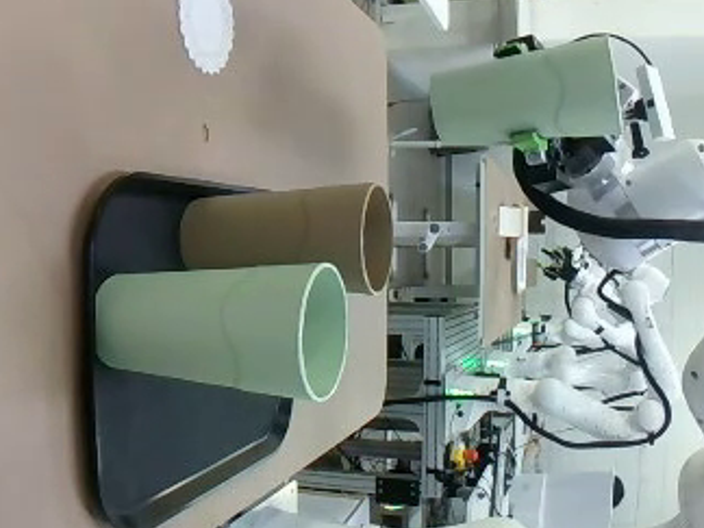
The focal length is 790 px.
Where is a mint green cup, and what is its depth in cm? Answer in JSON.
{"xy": [264, 331], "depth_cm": 43.5}
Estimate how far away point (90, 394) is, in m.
0.508
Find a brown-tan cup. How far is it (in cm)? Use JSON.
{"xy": [318, 224], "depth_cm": 55.9}
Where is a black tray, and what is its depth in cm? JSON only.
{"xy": [168, 440], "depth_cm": 60.6}
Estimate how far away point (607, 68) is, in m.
0.622
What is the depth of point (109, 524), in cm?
51.8
